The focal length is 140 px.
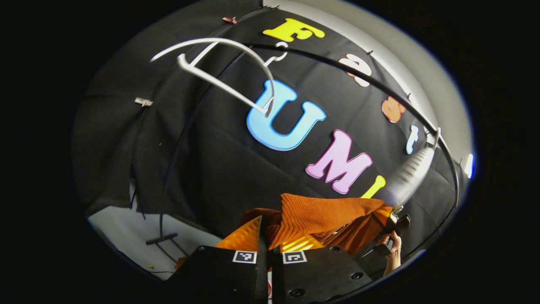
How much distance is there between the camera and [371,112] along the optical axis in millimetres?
553

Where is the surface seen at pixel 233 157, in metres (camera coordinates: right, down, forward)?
(-0.164, 0.017, 0.589)

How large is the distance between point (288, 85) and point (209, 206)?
32.56 inches

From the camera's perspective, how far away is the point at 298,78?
0.508 metres

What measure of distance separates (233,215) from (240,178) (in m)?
0.283

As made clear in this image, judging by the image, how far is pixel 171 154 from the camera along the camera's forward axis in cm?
59.8

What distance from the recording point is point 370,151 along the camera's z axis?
60.5cm

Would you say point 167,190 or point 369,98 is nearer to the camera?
point 369,98

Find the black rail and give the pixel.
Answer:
(380, 85)

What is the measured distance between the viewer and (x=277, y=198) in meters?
0.634

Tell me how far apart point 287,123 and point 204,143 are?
397 millimetres

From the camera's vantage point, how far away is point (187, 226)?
29.72 inches

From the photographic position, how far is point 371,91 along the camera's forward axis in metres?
0.518

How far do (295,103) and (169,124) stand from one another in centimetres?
63.7

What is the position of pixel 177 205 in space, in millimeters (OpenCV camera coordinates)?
(-627, 402, 703)

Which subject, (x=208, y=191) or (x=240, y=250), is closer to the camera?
(x=240, y=250)

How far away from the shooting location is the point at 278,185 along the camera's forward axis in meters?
0.619

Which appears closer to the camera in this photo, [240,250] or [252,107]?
[240,250]
